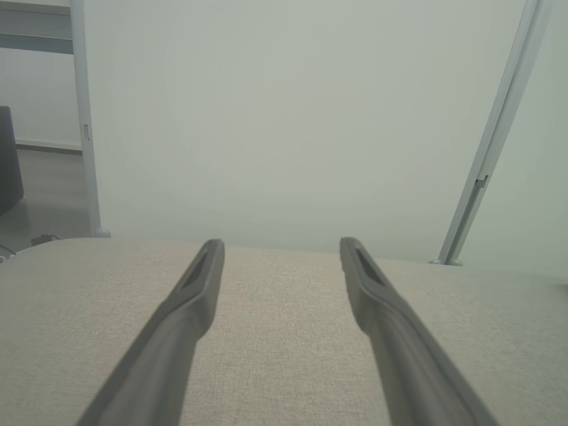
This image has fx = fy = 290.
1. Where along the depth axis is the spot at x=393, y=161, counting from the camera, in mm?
The depth is 738 millimeters.
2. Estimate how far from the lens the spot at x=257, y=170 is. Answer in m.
It's about 0.720 meters away.
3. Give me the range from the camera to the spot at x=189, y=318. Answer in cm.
7.4 centimeters from the camera.
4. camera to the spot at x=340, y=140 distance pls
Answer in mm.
That's 709 millimeters.
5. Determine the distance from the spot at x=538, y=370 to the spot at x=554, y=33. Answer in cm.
Close to 74.1 centimeters.
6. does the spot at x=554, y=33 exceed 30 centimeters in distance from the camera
yes
